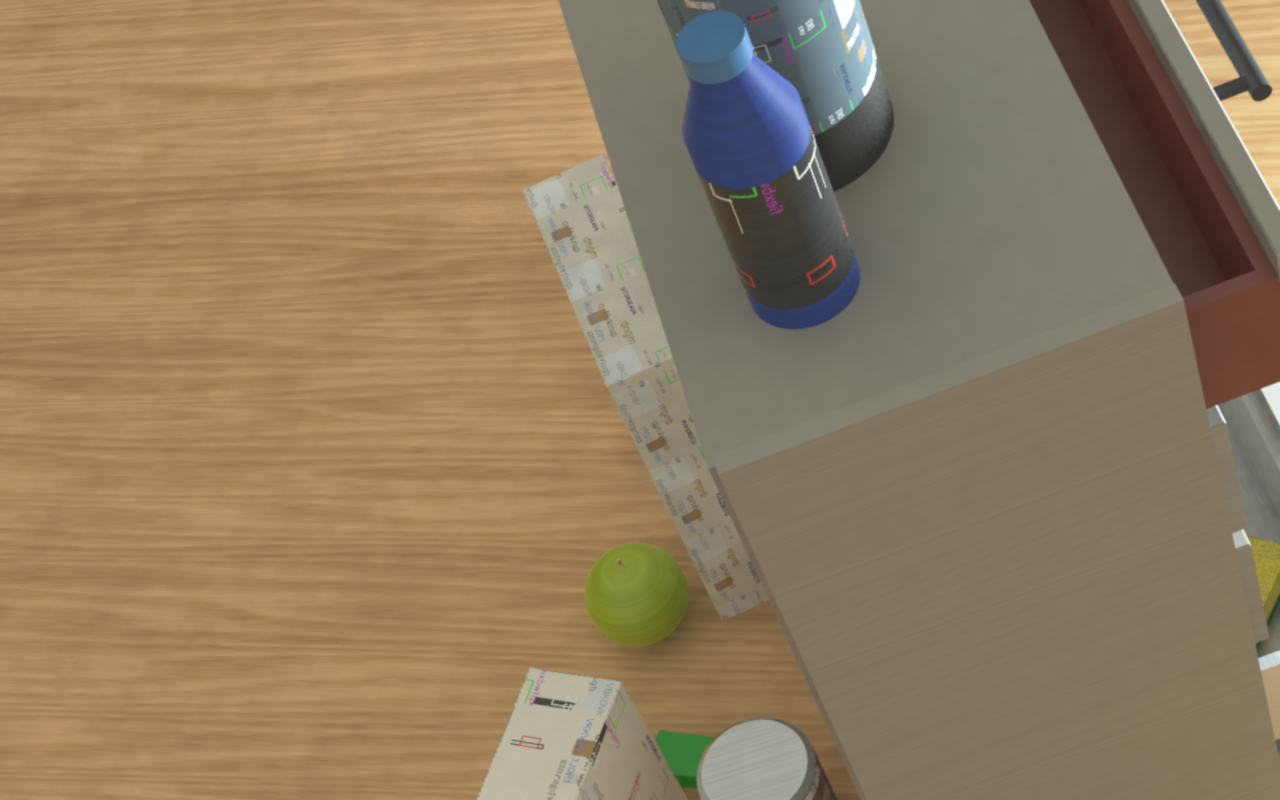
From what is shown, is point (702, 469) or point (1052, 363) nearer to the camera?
point (1052, 363)

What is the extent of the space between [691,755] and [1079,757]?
1.172ft

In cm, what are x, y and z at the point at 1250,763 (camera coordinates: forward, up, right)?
(145.6, -20.2, 33.9)

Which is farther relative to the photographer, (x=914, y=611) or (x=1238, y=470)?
(x=1238, y=470)

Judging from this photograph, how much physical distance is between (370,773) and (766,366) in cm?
69.3

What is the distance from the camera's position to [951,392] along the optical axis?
1164 mm

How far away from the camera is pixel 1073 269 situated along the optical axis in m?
1.183

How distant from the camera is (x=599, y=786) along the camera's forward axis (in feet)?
5.116

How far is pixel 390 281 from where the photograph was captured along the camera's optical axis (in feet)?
6.802

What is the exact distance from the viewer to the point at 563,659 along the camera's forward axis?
5.910 feet

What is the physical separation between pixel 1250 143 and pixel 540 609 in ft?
2.019

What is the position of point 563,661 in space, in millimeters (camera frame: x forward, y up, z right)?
(1800, -180, -53)

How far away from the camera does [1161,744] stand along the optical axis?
4.661 feet

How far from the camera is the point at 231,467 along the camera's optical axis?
6.566 ft

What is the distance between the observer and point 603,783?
156.4 cm

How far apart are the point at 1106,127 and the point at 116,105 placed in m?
1.179

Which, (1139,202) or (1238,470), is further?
(1238,470)
